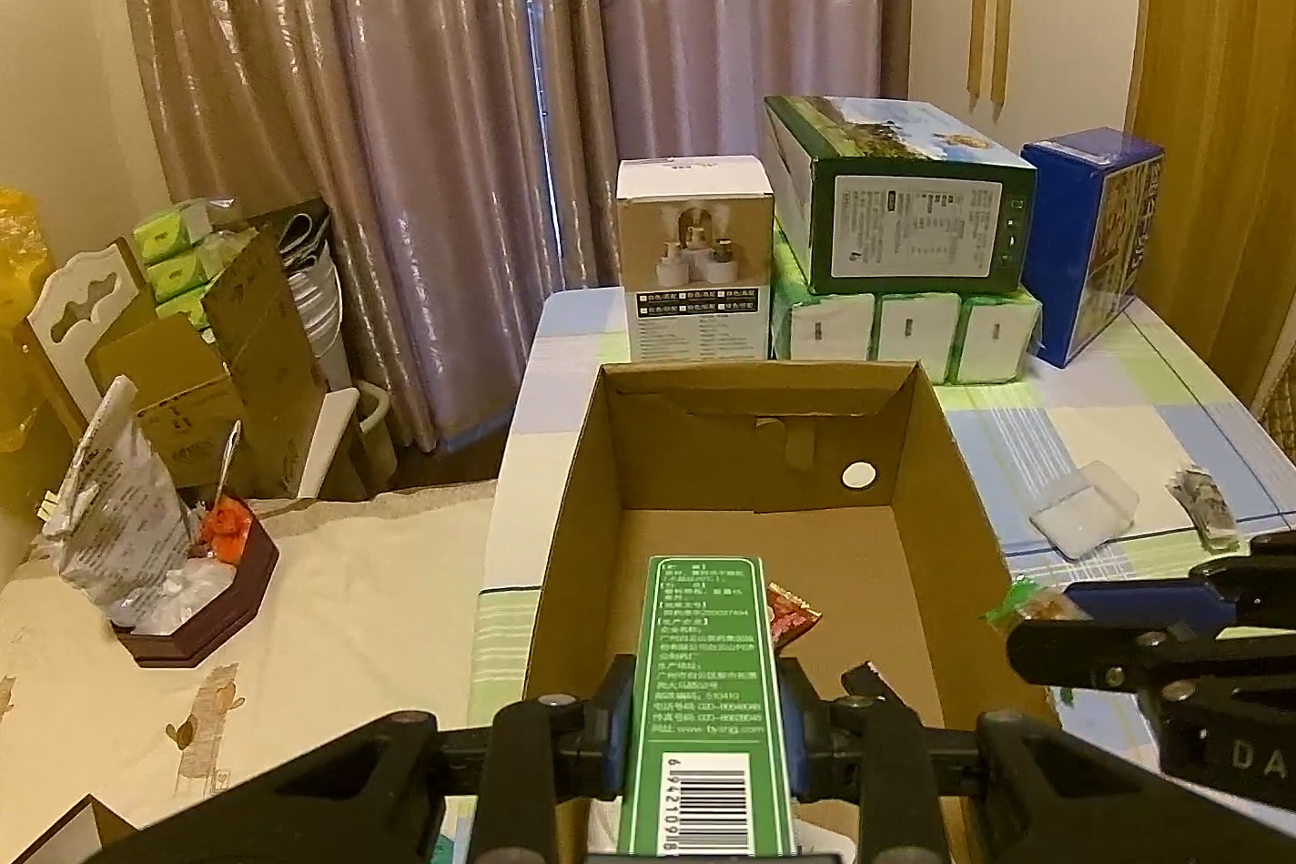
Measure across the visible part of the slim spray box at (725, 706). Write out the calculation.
Physical size ≈ 2.6 cm
Edge pixels: (632, 706), (779, 706)
Apparent size = 779 − 632 = 147 px
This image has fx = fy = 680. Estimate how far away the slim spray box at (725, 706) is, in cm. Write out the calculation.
Depth = focal length × physical size / apparent size = 680 × 2.6 / 147 = 12.0 cm
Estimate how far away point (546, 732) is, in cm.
9.3
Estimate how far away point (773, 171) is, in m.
0.686
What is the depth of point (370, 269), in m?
1.423
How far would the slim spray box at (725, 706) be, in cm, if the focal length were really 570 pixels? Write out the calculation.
Depth = focal length × physical size / apparent size = 570 × 2.6 / 147 = 10.1 cm
